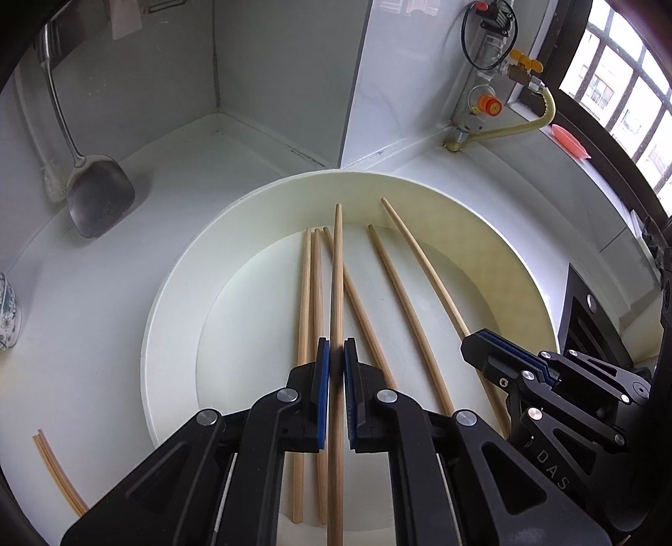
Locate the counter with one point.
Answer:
[105,294]

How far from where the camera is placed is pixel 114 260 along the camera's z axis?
21.7cm

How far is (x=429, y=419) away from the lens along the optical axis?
0.07 m

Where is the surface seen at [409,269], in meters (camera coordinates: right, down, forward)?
(0.067, -0.011, 0.229)

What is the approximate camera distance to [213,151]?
32.1cm

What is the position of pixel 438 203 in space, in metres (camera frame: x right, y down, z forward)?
(0.091, -0.068, 0.209)

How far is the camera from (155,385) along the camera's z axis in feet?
0.36

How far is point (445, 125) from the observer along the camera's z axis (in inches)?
14.94

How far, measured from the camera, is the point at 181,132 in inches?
11.74

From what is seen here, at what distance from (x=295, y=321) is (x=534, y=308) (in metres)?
0.20

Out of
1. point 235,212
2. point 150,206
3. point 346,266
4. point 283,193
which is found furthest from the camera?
point 150,206

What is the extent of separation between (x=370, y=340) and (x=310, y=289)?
0.06 m

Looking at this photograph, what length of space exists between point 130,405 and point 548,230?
63.8 centimetres

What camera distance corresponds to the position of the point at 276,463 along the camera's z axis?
53mm

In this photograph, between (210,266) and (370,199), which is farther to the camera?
(370,199)

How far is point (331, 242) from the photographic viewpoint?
22.3 cm

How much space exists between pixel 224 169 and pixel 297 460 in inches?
13.35

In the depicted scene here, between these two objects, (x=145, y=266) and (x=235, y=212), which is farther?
(x=145, y=266)
